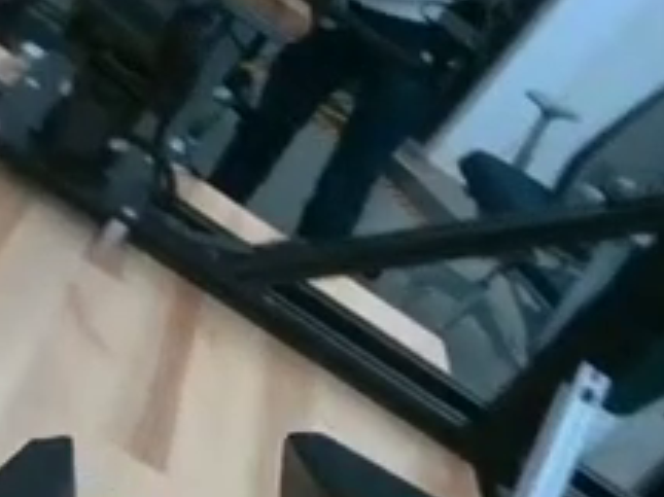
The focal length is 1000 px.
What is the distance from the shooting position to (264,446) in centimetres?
58.1

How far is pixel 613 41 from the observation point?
4.689 metres

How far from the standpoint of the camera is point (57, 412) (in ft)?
1.564

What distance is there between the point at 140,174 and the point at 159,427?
22.5 centimetres

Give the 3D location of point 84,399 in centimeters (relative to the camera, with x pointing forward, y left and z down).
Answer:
(49.8, 12.6, 7.7)

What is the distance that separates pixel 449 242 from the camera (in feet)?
2.253

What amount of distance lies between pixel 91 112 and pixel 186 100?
6.4 cm

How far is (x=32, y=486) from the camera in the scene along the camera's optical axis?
0.280ft

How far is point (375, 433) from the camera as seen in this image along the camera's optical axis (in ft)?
2.270

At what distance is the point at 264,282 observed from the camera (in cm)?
70.5

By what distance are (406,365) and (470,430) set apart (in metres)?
0.065

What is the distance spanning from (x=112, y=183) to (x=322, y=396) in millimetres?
202

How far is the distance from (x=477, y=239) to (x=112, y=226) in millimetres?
236

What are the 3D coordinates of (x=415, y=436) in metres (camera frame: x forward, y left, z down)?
(0.731, -0.055, 0.133)

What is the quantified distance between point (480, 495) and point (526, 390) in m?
0.079

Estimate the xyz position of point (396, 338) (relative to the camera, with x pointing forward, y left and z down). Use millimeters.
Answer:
(788, -45, 69)

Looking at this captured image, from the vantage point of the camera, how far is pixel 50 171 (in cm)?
64.6

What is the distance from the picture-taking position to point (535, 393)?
2.405 feet
